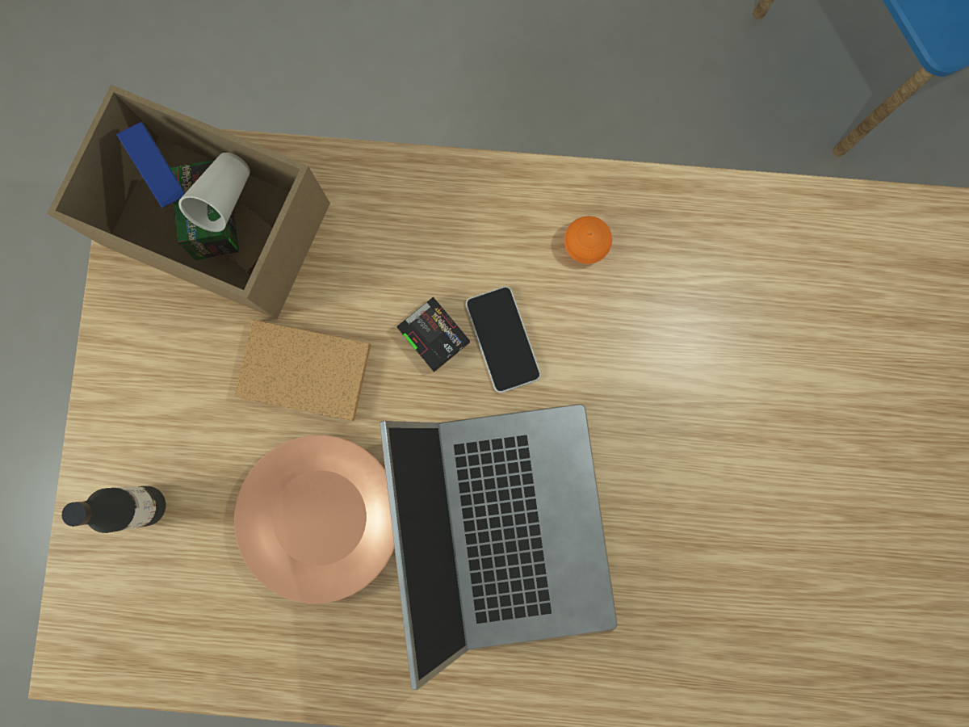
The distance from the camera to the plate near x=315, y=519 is 1.3 m.
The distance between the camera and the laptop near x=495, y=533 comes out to 1.3 m.
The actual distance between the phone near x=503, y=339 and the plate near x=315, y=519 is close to 0.4 m.
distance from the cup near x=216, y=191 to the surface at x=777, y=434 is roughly 0.9 m
